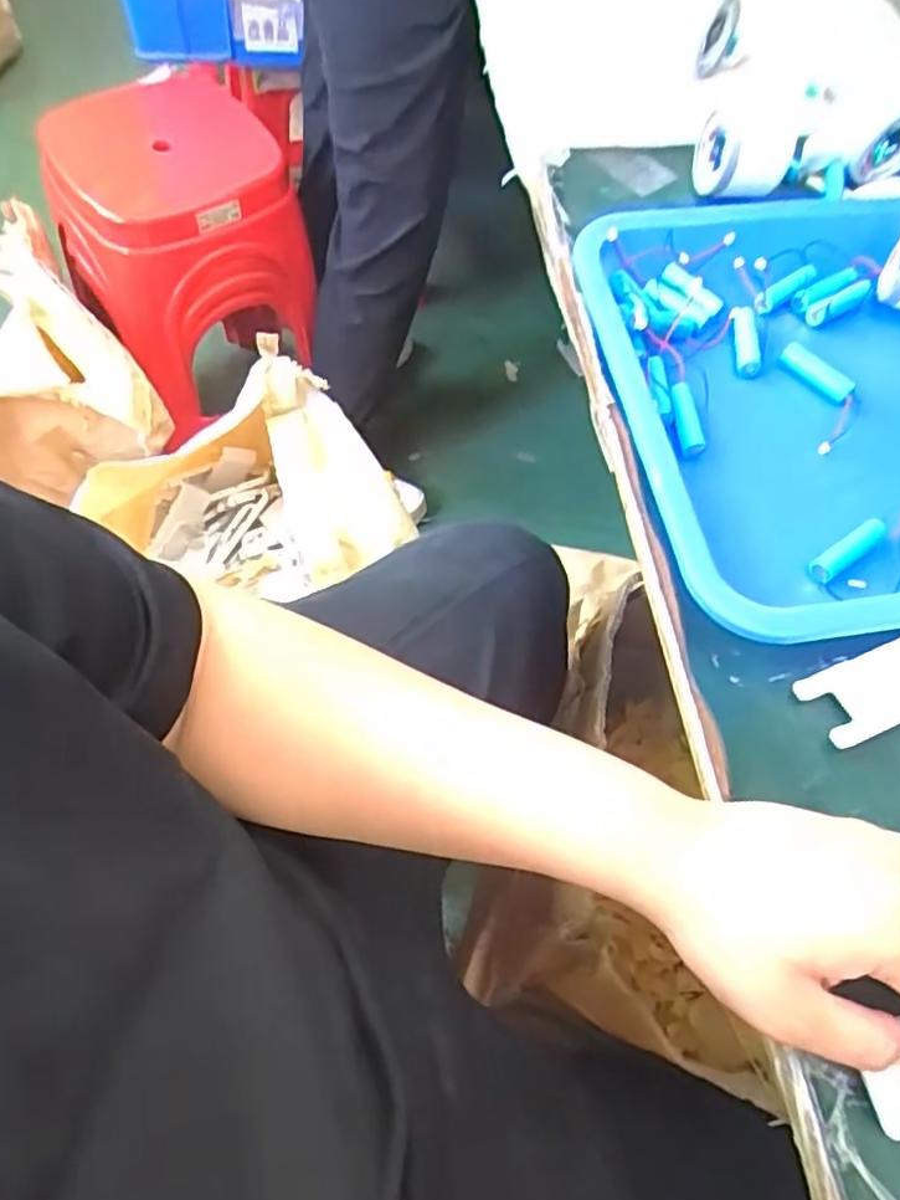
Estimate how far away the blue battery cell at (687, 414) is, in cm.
44.2
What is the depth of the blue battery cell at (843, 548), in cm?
41.8
